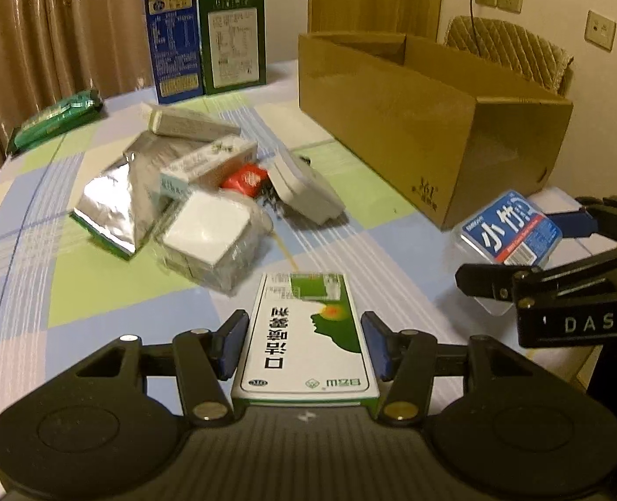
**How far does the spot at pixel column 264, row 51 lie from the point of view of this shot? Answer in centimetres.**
approximately 52.4 cm

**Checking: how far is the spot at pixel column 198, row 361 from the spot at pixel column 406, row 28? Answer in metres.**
approximately 1.061 m

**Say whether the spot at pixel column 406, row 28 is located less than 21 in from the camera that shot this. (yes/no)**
no

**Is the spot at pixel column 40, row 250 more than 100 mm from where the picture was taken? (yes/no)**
yes

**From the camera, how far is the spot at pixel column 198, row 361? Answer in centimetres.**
approximately 8.1 cm

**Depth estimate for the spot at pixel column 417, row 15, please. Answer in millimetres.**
approximately 775 mm

